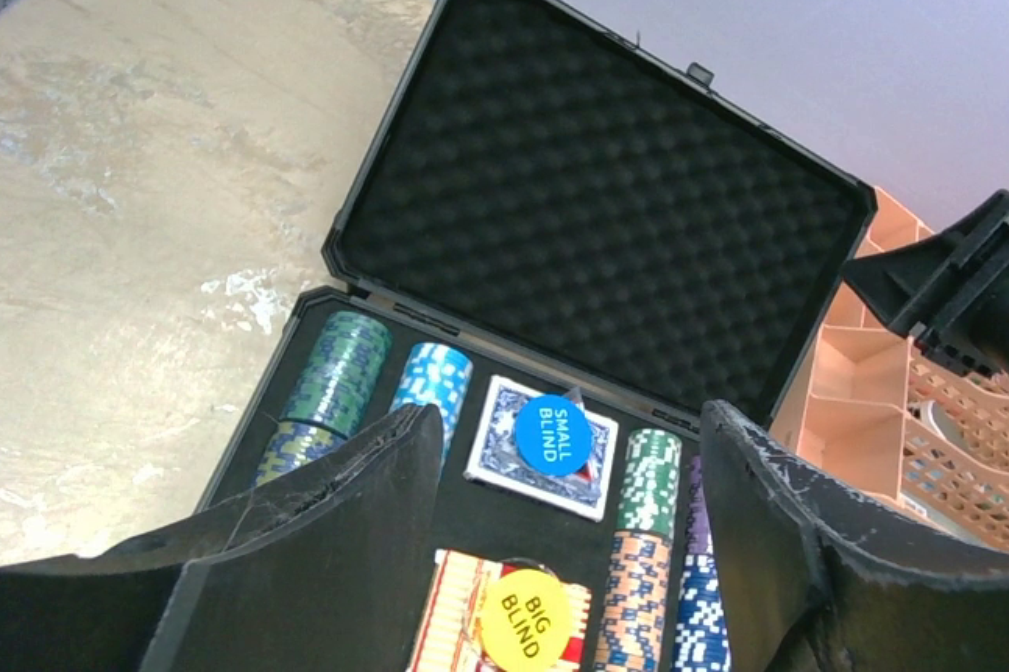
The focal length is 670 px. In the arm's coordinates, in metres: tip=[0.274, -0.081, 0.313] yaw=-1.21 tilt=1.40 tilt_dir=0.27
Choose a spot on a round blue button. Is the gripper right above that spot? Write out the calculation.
Round blue button: at (554, 438)
Where the gripper would land: (331, 590)
Error right in the image ≈ 0.097 m
Error up in the image ≈ 0.082 m
Image right, in the arm's axes = (cos(yaw), sin(yaw)) = (cos(-1.21), sin(-1.21)) = (0.353, -0.936)
Image up, in the arm's axes = (-sin(yaw), cos(yaw)) = (0.936, 0.353)
Move = error right · image right + error up · image up = 0.097 · (0.353, -0.936) + 0.082 · (0.936, 0.353) = (0.111, -0.062) m
Target = tip + move = (0.274, -0.081) + (0.111, -0.062) = (0.385, -0.143) m
Length of the move = √(0.111² + (-0.062)²) = 0.127 m
Lined up (within 0.02 m)? 0.127 ≥ 0.02, so no
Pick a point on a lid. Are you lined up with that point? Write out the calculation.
Lid: at (582, 208)
Where the gripper would land: (331, 590)
Error right in the image ≈ 0.096 m
Error up in the image ≈ 0.232 m
Image right, in the arm's axes = (cos(yaw), sin(yaw)) = (cos(-1.21), sin(-1.21)) = (0.353, -0.936)
Image up, in the arm's axes = (-sin(yaw), cos(yaw)) = (0.936, 0.353)
Move = error right · image right + error up · image up = 0.096 · (0.353, -0.936) + 0.232 · (0.936, 0.353) = (0.251, -0.008) m
Target = tip + move = (0.274, -0.081) + (0.251, -0.008) = (0.525, -0.089) m
Length of the move = √(0.251² + (-0.008)²) = 0.251 m
Lined up (within 0.02 m)? 0.251 ≥ 0.02, so no
